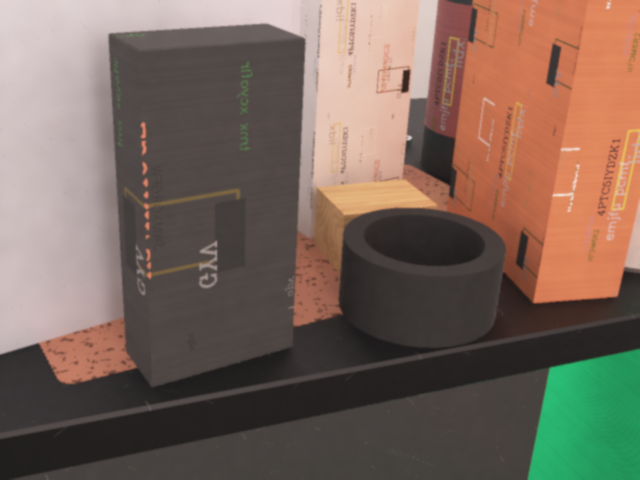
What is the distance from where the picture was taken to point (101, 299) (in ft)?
1.621

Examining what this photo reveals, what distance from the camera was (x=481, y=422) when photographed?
5.214ft

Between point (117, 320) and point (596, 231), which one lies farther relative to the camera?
point (596, 231)

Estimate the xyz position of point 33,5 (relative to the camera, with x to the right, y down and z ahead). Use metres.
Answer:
(-0.140, -0.115, 0.408)

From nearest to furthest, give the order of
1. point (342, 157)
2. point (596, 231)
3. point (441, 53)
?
point (596, 231) → point (342, 157) → point (441, 53)

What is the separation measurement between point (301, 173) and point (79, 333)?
207 millimetres

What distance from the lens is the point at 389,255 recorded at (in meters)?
0.563

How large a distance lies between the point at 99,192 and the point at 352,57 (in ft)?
0.701

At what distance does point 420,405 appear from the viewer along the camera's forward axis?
1629 mm

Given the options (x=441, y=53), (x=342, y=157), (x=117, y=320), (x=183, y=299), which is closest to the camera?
(x=183, y=299)

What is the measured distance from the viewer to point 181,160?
40.1cm

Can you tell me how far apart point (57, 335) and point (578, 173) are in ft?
1.080

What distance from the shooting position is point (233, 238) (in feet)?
1.426

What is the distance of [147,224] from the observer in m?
0.404

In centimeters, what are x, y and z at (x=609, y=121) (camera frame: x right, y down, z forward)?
(17.6, -7.2, 50.5)

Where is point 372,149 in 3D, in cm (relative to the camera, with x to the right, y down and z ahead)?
(4.0, -6.8, 62.9)

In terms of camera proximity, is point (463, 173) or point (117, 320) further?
point (463, 173)

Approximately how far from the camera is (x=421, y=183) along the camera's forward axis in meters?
0.745

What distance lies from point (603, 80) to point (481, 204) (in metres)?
0.153

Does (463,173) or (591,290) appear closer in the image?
(591,290)

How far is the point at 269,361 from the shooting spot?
0.474 m

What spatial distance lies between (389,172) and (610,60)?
20.6cm

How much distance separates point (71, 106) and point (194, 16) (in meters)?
0.086
